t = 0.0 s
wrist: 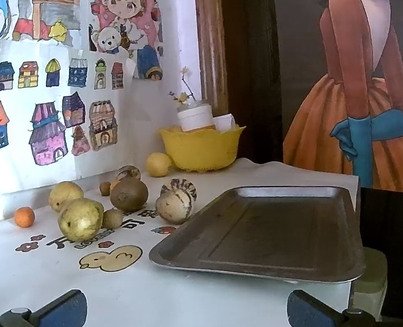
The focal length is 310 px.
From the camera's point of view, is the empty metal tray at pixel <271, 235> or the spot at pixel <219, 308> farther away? My answer is the empty metal tray at pixel <271, 235>.
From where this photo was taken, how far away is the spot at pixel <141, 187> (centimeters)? Estimated at 46.5cm.
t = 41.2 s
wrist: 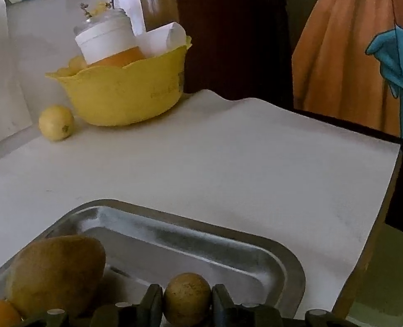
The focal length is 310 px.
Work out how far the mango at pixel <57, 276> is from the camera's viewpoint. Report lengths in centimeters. 14.7cm.
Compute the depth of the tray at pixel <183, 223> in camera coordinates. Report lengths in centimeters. 21.3cm or so.
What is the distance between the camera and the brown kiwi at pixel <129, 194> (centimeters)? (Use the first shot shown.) I'd estimate 44.9cm.
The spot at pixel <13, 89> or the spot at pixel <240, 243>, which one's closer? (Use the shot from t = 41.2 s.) The spot at pixel <240, 243> is nearer the lens.
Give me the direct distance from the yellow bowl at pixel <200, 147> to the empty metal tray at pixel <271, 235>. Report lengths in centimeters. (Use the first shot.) Around 36.6cm, point to point.
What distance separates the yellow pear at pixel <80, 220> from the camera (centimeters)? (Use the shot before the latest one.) Around 33.5cm.
